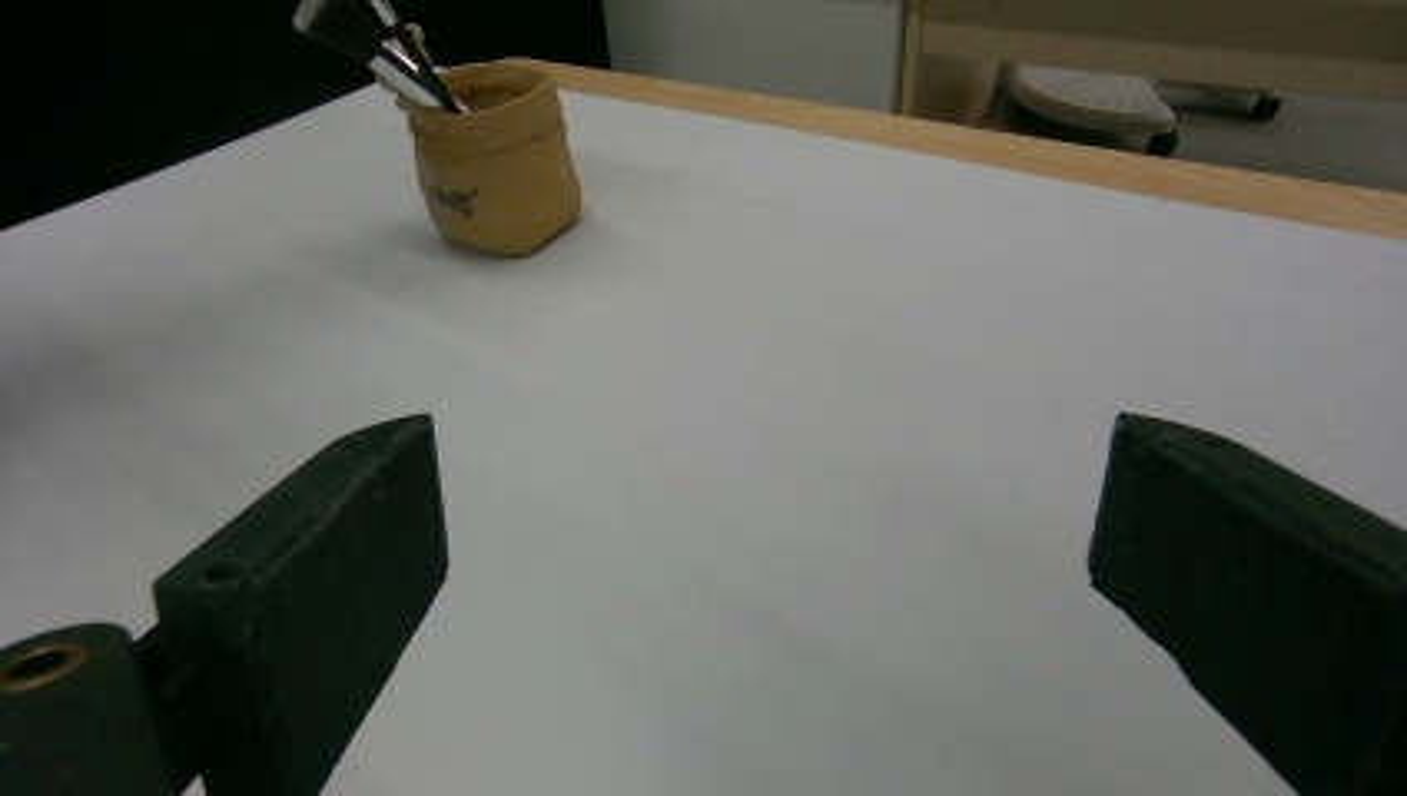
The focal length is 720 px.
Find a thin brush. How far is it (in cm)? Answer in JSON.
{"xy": [363, 38], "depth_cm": 30.6}
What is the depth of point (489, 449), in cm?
27.2
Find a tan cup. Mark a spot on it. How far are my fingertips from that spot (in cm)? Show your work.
Where the fingertips would meet: pixel (759, 439), depth: about 11.2 cm
Tan cup: pixel (496, 174), depth: about 34.8 cm
Ahead = object depth - fingertip depth = 34.8 - 11.2 = 23.6 cm
Right of the fingertips: about -10.8 cm
Down from the fingertips: about -11.5 cm
Distance = sqrt(ahead^2 + right^2 + down^2) = sqrt(23.6^2 + (-10.8)^2 + (-11.5)^2) = 28.4 cm
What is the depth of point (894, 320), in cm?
30.8
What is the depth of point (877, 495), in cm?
23.8
